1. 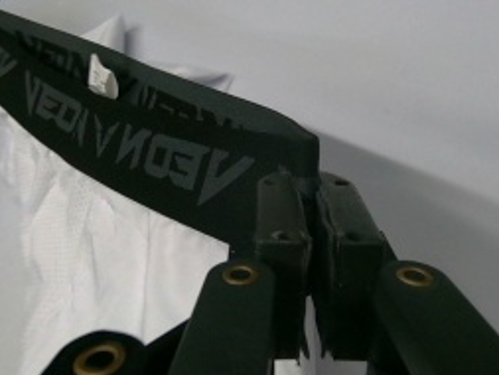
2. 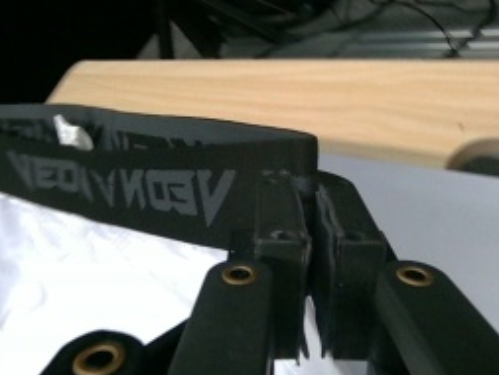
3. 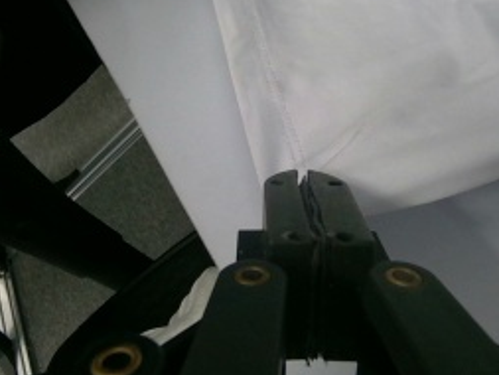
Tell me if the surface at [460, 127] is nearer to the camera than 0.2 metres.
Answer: Yes.
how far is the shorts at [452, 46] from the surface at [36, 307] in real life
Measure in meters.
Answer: 1.248
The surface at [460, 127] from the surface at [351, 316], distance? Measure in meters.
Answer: 0.069
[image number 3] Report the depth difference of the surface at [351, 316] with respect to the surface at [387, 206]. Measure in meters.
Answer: -0.041
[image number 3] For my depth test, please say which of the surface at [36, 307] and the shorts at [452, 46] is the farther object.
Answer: surface at [36, 307]
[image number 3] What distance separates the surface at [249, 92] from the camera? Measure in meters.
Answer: 0.164
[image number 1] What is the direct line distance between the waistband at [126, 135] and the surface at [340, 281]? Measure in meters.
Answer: 0.139
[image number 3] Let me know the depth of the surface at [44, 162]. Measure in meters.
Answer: 1.399
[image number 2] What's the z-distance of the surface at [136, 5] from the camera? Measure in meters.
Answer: 1.231
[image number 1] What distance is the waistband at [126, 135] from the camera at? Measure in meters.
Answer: 0.188
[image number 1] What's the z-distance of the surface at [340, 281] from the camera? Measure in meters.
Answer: 0.074
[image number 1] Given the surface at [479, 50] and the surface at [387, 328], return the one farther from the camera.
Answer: surface at [479, 50]
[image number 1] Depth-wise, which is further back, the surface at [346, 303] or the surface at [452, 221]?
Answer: surface at [452, 221]
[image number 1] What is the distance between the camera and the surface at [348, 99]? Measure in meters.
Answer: 0.215
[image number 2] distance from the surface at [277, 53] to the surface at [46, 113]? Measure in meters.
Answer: 1.326
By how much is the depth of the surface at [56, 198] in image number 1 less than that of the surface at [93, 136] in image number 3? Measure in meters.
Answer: 1.066
